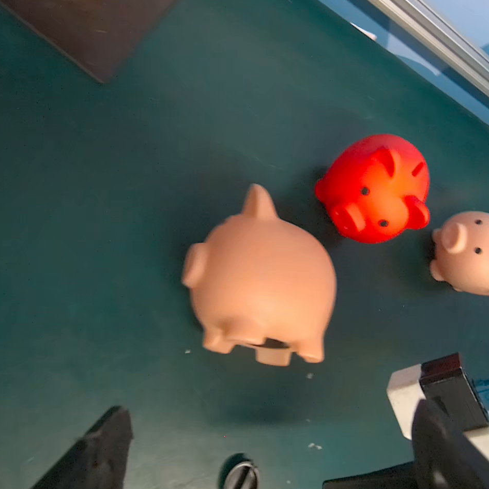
To grasp the peach piggy bank seen at (260, 271), what opening width is needed?
[a] 0.253 m
[b] 0.376 m
[c] 0.114 m
[d] 0.170 m
[c] 0.114 m

How far from the metal base plate seen at (95, 27) is the peach piggy bank seen at (260, 271)?
[a] 0.123 m
[b] 0.245 m
[b] 0.245 m

What's the actual width across the red piggy bank seen at (370, 191)?
[a] 0.109 m
[b] 0.051 m
[a] 0.109 m

What's farther from the viewpoint: the red piggy bank seen at (370, 191) or the peach piggy bank seen at (260, 271)?
[a] the peach piggy bank
[b] the red piggy bank
[b] the red piggy bank

